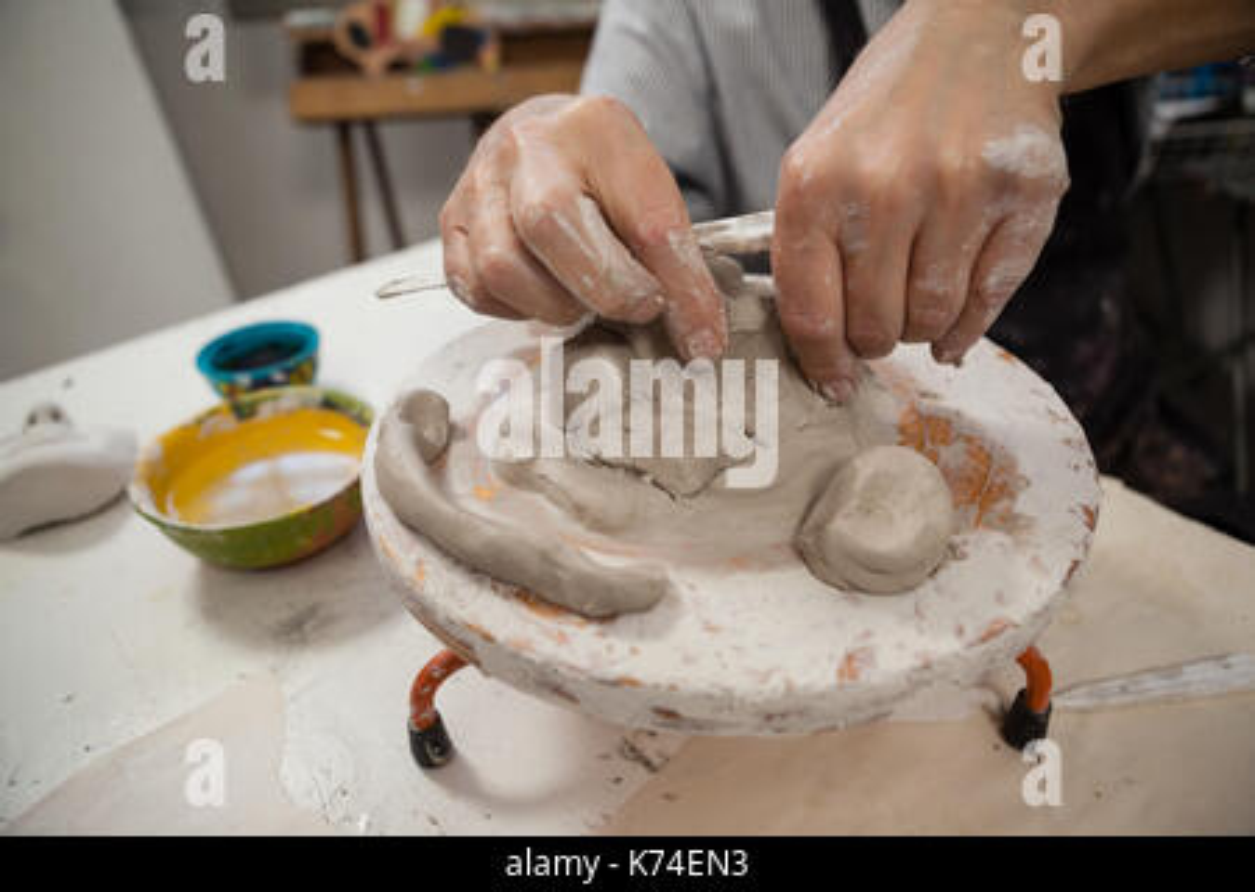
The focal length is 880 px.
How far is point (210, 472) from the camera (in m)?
0.50
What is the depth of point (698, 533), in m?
0.34
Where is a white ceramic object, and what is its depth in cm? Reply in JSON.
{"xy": [787, 609], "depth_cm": 31.4}
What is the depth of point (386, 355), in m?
0.63
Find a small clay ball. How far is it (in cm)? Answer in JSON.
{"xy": [879, 522], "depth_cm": 31.0}
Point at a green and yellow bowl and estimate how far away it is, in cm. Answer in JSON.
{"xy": [257, 478], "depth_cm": 50.3}
